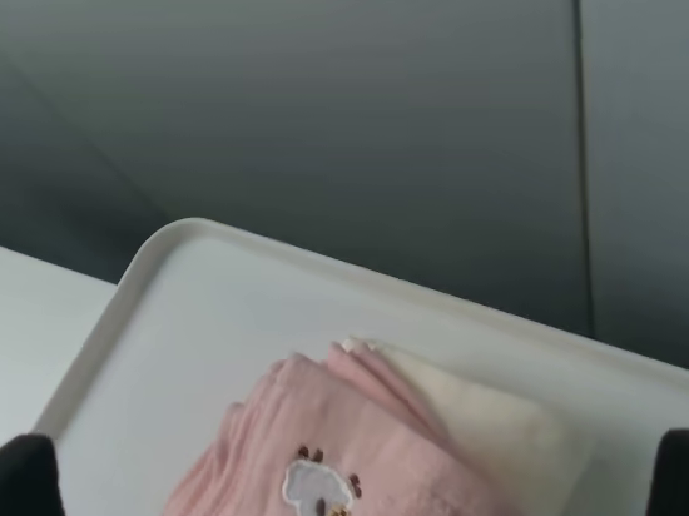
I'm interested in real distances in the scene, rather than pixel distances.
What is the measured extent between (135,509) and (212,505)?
91 millimetres

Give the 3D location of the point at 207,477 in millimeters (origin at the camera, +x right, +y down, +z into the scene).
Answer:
(-63, 100, 349)

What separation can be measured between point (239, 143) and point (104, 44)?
108mm

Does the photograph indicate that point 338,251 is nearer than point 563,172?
No

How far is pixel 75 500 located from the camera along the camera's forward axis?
417mm

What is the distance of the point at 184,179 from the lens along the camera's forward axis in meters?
0.630

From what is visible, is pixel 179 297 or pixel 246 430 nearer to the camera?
pixel 246 430

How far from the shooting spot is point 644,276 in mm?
486

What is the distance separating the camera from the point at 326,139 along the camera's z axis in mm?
483

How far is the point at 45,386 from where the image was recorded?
46.4 cm

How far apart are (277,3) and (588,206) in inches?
8.08

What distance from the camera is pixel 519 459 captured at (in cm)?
32.8

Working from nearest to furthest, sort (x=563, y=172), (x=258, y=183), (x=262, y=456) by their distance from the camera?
1. (x=262, y=456)
2. (x=563, y=172)
3. (x=258, y=183)

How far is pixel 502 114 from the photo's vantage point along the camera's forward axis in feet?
1.285

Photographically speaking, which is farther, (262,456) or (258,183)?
(258,183)

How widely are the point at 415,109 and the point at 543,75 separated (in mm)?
82

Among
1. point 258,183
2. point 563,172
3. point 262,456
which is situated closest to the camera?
point 262,456

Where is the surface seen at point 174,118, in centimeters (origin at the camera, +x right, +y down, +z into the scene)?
(-11.9, -9.8, 53.6)

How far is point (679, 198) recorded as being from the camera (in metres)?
0.399

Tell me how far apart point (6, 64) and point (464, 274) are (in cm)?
37.3

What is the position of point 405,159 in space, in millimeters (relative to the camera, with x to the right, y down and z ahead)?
(37, -60, 469)

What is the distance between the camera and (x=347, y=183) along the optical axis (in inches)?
20.73

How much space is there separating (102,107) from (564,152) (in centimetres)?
33.8
